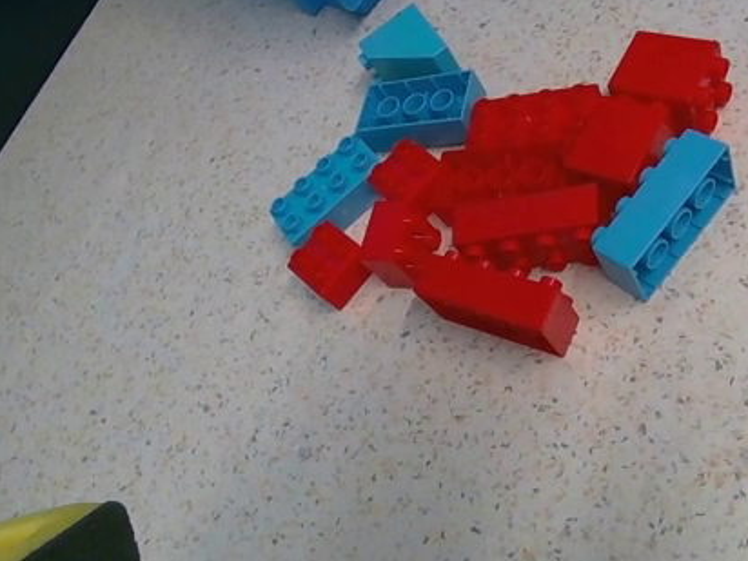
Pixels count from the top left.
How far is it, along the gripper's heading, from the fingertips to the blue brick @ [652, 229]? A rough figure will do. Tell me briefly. The axial distance from the jaws to the blue brick @ [652, 229] is 18cm.
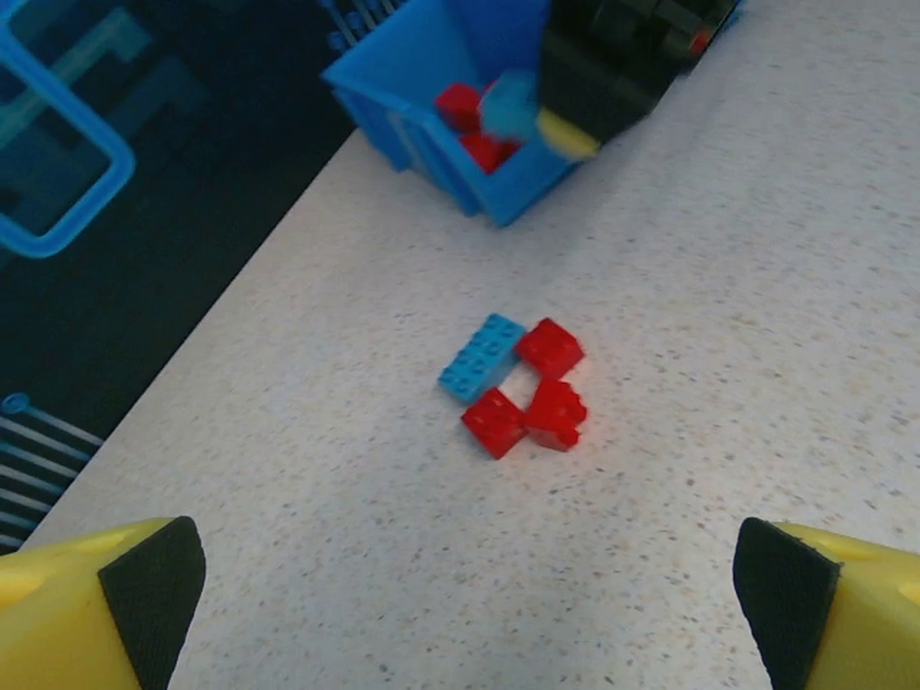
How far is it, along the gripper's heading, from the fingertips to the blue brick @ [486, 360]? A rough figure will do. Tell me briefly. The axial distance from the jaws to the blue brick @ [486, 360] is 26cm.
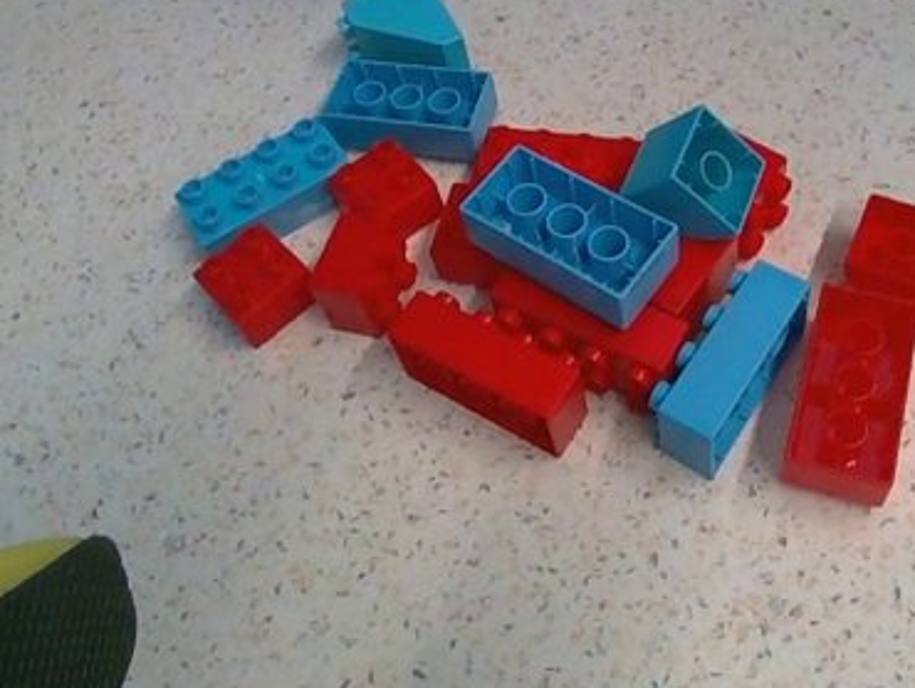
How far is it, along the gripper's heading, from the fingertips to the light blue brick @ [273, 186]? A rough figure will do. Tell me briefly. The axial distance from the jaws to the light blue brick @ [273, 186] is 27cm.
